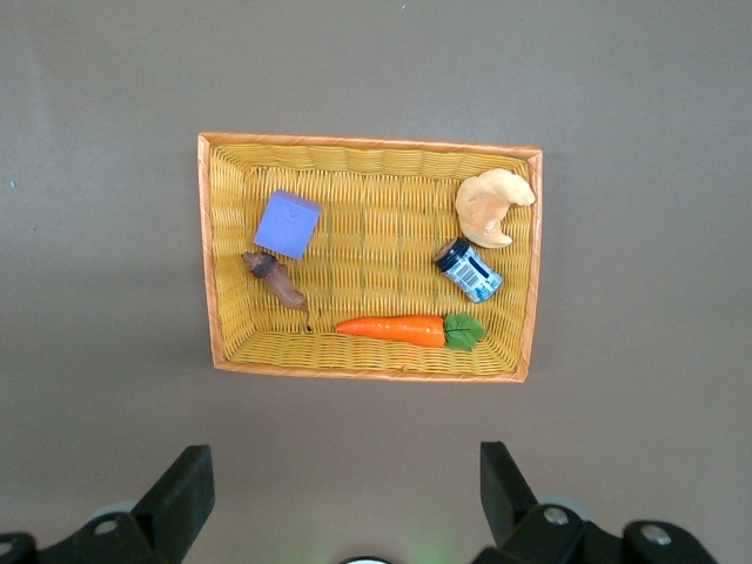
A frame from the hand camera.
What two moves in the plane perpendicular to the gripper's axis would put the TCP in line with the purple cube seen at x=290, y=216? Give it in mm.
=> It's 87 millimeters left and 94 millimeters up in the gripper's frame.
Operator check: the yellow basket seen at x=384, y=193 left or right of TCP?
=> Going by the photo, right.
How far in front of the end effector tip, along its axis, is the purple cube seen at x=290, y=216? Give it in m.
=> Estimated 0.373 meters.
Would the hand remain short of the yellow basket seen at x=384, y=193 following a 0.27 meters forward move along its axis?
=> Yep
